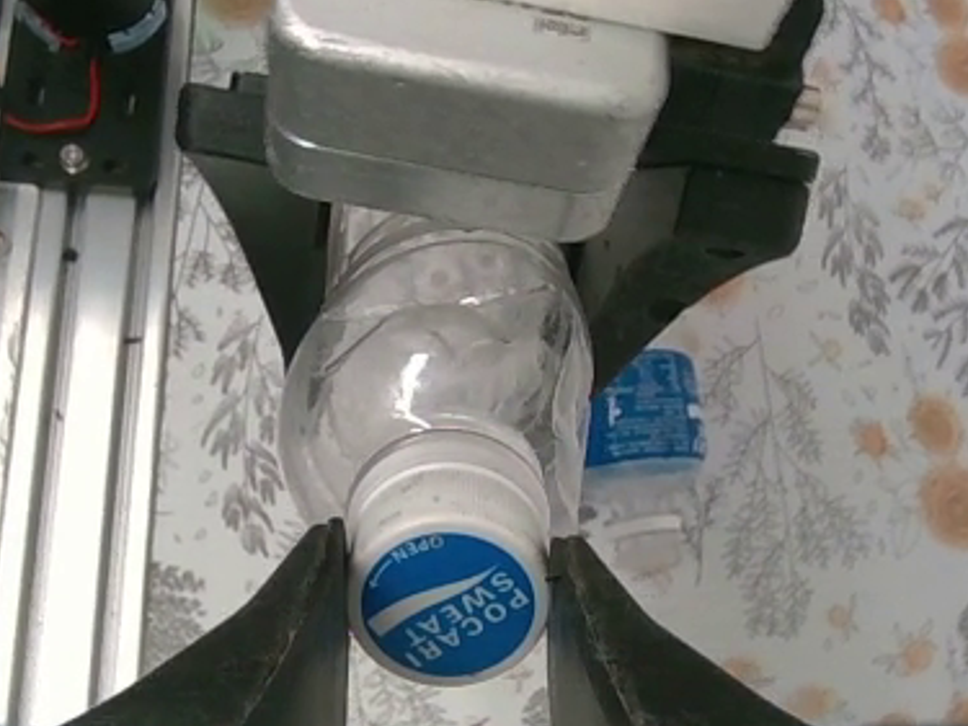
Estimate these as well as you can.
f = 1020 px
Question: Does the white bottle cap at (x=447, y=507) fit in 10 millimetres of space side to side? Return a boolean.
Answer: False

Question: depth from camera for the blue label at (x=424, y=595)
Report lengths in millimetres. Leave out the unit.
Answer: 114

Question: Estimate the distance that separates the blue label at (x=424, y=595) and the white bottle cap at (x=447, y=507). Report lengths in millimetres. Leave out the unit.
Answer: 22

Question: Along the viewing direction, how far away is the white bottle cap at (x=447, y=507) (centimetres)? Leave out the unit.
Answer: 13.4

